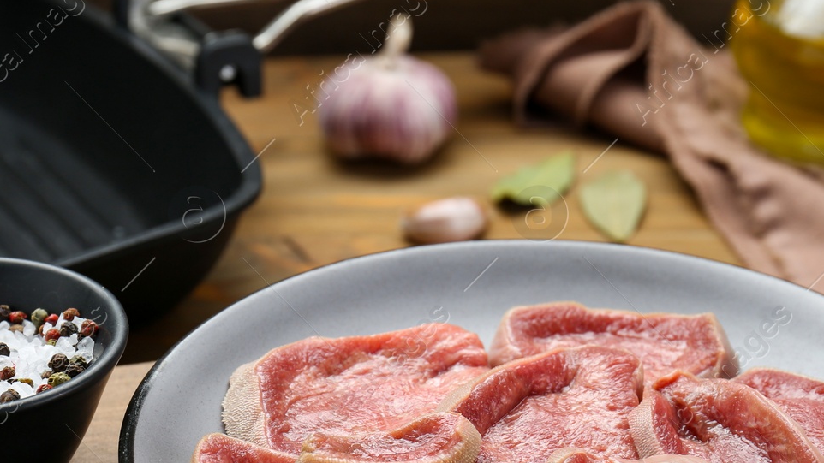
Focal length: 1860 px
required jaw opening for the bay leaf @ column 537, row 182 = 2.0 centimetres
range to the bay leaf @ column 537, row 182 = 82.1 centimetres
